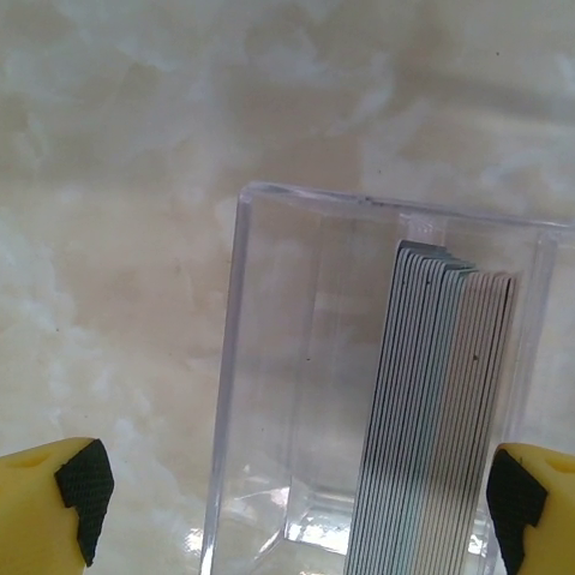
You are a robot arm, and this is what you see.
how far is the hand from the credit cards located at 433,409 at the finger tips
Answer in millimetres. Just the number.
29
